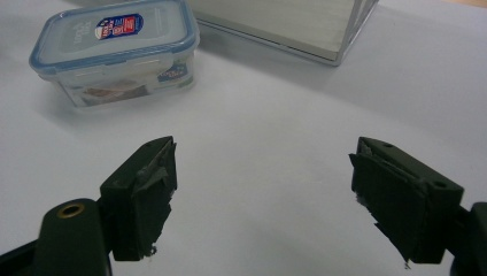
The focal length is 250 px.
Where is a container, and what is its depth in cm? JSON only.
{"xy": [117, 52], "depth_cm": 18.5}
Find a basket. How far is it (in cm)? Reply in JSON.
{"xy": [321, 29], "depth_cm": 25.9}
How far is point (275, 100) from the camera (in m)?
0.219
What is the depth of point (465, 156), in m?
0.179
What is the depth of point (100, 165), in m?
0.185
